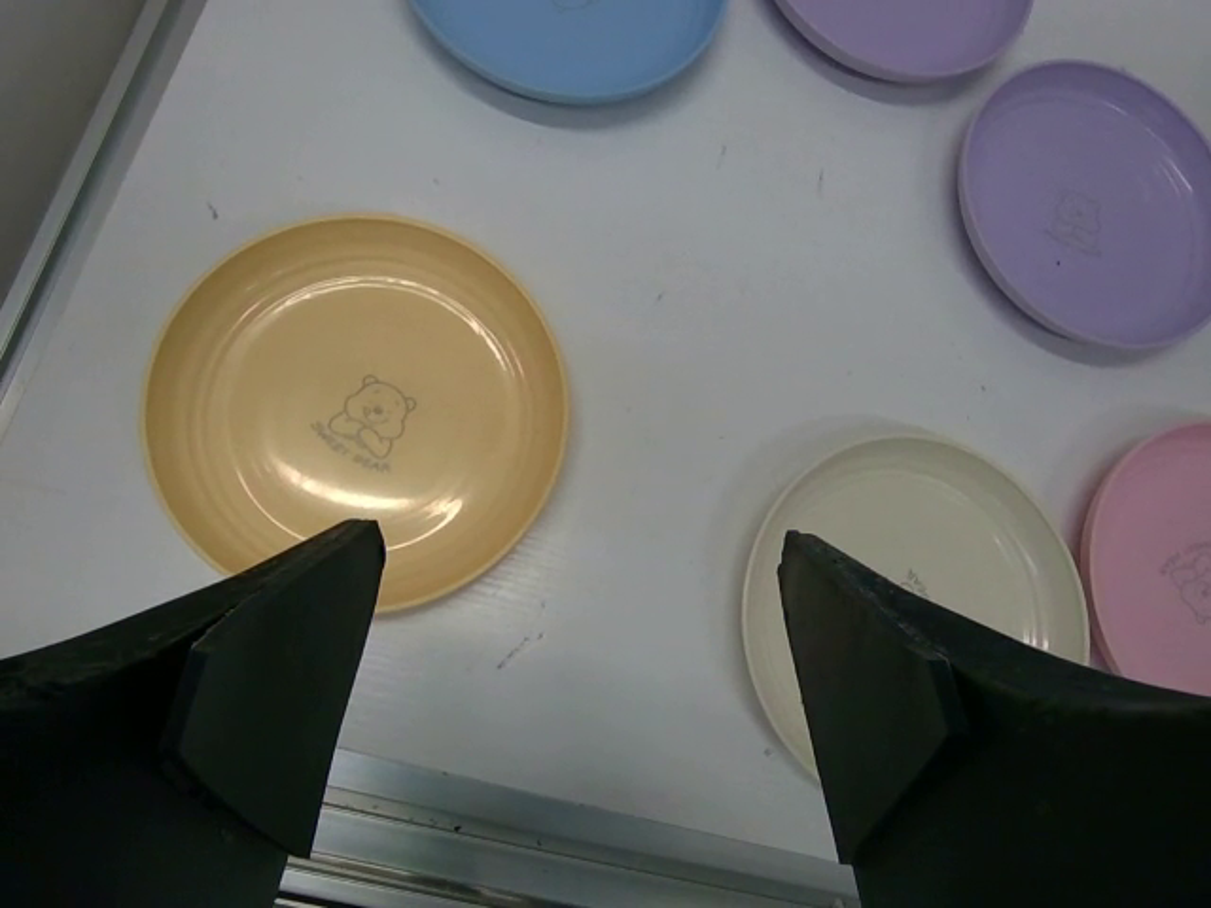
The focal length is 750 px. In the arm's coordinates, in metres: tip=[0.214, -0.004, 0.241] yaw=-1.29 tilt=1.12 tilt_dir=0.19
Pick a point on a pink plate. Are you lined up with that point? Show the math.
Pink plate: pixel (1145, 549)
Spot straight below the gripper: (507, 596)
Gap right in the picture ≈ 0.379 m
Gap up in the picture ≈ 0.033 m
Picture right, in the arm's axes = (cos(yaw), sin(yaw)) = (cos(-1.29), sin(-1.29)) = (0.277, -0.961)
Picture up, in the arm's axes = (-sin(yaw), cos(yaw)) = (0.961, 0.277)
Move = gap right × picture right + gap up × picture up = 0.379 × (0.277, -0.961) + 0.033 × (0.961, 0.277) = (0.137, -0.355) m
New position = tip + move = (0.214, -0.004) + (0.137, -0.355) = (0.351, -0.359) m
Length of the move = √(0.137² + (-0.355)²) = 0.381 m
Lined up (within 0.02 m)? 0.381 ≥ 0.02, so no
